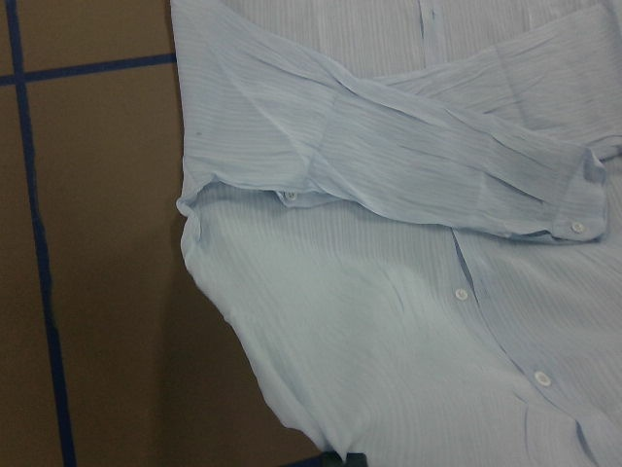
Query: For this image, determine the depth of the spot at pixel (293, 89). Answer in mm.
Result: The camera is 455 millimeters from the spot at pixel (293, 89).
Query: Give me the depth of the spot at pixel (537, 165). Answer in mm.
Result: Roughly 484 millimeters.
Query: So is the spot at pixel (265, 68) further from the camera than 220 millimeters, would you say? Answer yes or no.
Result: yes
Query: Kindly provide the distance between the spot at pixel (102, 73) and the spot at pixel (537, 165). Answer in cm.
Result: Looks like 45.4 centimeters.
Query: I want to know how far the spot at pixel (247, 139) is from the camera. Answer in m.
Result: I'd say 0.438 meters.
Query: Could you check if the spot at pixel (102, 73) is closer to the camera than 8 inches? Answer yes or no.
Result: no
